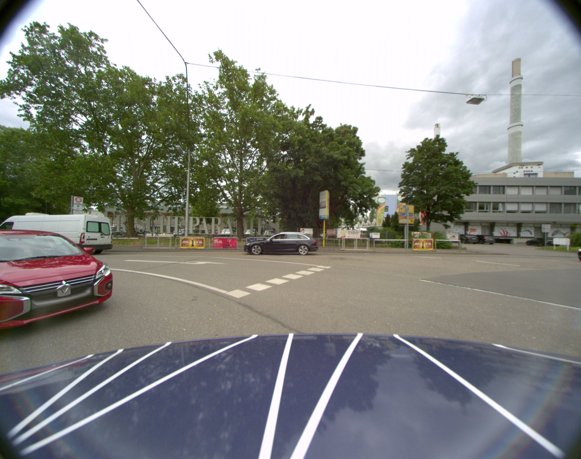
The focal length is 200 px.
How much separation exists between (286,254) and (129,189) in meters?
22.9

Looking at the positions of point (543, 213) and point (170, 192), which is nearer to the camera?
point (170, 192)

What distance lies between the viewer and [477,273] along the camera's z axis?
811cm

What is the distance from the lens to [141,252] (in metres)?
15.3

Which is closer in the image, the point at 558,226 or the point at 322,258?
the point at 322,258

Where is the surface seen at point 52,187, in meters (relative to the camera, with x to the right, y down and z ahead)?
(-19.30, -3.59, 16.47)

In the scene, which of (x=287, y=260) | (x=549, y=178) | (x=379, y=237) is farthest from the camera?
(x=549, y=178)

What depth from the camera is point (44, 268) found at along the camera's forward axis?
3562mm

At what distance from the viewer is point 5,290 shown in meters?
2.82

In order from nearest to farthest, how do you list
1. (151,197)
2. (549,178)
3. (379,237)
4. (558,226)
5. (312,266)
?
(312,266) < (379,237) < (151,197) < (549,178) < (558,226)

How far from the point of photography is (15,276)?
3.16 metres

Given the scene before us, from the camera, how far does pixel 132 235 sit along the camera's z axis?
74.7 ft

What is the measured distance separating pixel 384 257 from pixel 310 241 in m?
5.09

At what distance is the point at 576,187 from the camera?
37.8m

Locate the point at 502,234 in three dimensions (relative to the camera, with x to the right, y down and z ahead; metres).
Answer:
(42.59, 0.57, 41.14)

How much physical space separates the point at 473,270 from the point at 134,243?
24.6m

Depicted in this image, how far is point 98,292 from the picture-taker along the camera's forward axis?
3.63 meters

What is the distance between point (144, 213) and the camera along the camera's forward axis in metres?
20.6

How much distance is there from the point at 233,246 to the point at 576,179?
204ft

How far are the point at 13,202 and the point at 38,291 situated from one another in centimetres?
3062

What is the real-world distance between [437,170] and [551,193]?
39935 mm

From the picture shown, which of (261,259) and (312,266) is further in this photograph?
(261,259)

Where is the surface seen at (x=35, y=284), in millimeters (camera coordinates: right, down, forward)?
(-3825, 787, 3053)
